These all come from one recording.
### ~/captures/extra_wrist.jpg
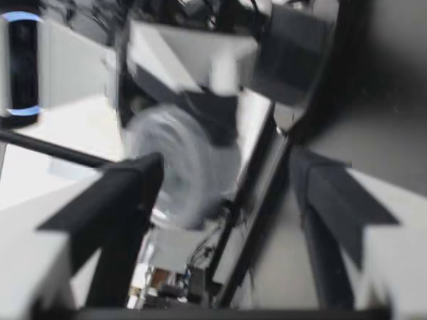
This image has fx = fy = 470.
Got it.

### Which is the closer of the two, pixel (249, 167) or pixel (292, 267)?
pixel (292, 267)

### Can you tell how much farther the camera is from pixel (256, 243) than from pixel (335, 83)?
5.8 inches

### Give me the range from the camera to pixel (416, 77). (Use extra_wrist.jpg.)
15.0 inches

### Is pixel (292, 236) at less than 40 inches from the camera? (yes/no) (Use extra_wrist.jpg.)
yes

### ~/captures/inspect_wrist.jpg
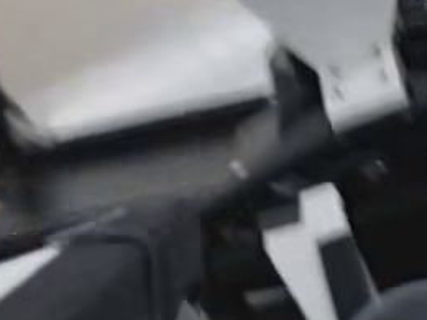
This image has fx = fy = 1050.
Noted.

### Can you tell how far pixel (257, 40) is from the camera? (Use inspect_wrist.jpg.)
37.4 inches

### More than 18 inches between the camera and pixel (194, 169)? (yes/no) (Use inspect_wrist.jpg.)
yes

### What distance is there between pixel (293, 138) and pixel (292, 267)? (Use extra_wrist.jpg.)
7.5 inches

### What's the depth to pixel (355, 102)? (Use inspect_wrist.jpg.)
11.8 inches

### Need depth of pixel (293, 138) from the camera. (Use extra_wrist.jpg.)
25.4 inches

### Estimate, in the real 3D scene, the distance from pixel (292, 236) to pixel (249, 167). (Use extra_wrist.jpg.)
12.1 inches

